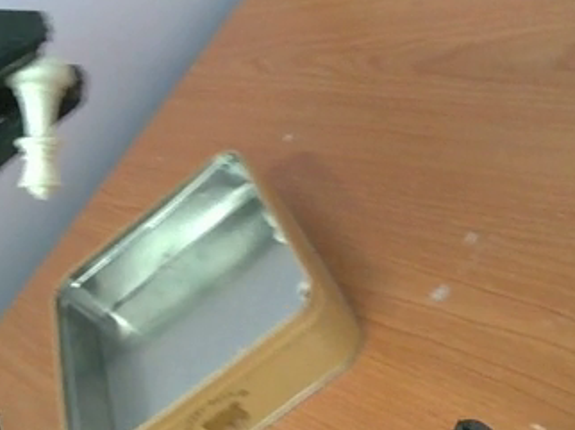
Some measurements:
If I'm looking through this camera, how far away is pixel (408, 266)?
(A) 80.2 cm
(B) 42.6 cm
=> B
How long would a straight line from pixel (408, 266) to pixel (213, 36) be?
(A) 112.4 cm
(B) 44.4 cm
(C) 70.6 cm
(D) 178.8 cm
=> B
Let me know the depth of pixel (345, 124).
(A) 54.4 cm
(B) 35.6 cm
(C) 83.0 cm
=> A
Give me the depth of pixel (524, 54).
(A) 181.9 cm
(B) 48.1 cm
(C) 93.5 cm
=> B
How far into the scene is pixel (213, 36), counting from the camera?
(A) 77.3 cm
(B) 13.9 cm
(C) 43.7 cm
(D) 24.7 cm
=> A
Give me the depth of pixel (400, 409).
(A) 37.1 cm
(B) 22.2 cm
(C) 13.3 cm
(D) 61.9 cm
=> A
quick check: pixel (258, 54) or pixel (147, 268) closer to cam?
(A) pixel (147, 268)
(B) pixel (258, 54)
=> A
